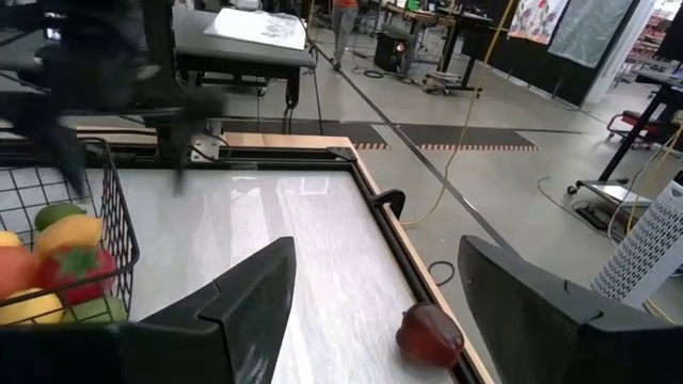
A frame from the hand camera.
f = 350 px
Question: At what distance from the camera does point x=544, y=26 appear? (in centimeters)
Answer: 511.5 centimeters

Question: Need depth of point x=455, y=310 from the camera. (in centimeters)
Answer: 157.9 centimeters

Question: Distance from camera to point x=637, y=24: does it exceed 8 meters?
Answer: no

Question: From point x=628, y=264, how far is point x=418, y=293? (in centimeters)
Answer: 114.0 centimeters

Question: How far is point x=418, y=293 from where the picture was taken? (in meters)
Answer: 0.499 meters

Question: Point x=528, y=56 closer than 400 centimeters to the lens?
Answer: no

